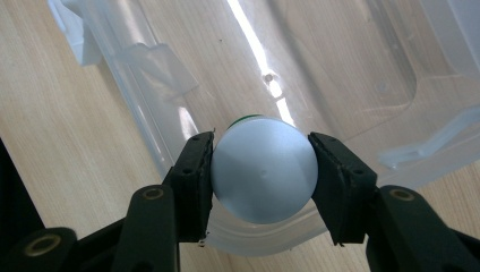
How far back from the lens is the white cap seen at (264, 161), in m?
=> The depth is 0.086 meters.
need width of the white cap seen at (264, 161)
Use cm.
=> Close to 3.8 centimeters.
